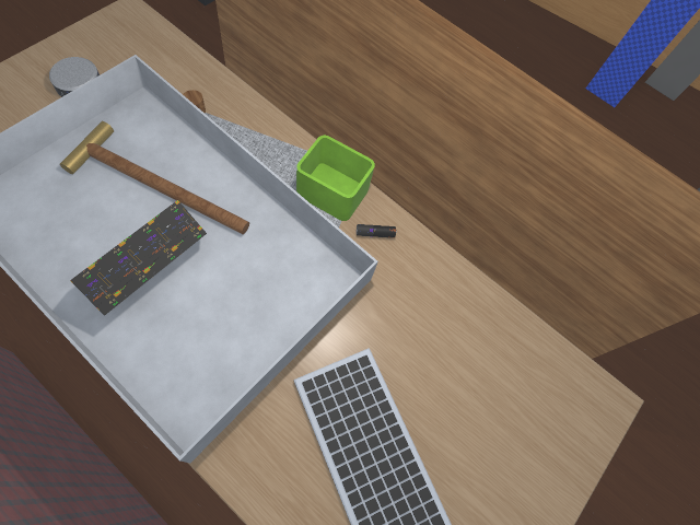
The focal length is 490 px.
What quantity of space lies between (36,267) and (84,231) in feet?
0.300

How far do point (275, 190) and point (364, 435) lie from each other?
1.445ft

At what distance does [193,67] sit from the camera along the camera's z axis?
1003 millimetres

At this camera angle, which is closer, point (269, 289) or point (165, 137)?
point (269, 289)

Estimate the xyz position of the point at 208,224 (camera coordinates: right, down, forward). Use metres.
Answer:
(-0.249, -0.066, 0.854)

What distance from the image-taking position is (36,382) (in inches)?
60.77

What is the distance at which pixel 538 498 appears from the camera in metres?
0.729

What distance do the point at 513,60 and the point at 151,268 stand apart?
7.503 feet

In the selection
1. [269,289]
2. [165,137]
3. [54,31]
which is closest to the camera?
[269,289]

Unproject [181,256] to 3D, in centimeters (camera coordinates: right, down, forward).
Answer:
(-28.6, -1.0, 82.3)

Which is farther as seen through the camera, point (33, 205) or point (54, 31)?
point (54, 31)

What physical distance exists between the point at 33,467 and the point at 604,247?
121.4 centimetres

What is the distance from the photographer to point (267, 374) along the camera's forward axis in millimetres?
697

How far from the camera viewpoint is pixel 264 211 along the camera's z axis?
877 millimetres

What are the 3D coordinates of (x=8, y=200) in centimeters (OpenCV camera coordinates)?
(-58.4, -10.6, 83.1)

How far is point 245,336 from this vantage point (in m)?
0.779

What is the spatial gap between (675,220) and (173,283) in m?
0.837

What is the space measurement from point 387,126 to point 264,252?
19.44 inches

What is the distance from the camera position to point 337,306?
76.9 cm

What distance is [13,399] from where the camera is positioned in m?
1.217

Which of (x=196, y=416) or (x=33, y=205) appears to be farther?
(x=33, y=205)

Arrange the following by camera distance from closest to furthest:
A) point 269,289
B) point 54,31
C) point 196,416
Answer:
point 196,416 → point 269,289 → point 54,31

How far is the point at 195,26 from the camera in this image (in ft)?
7.563
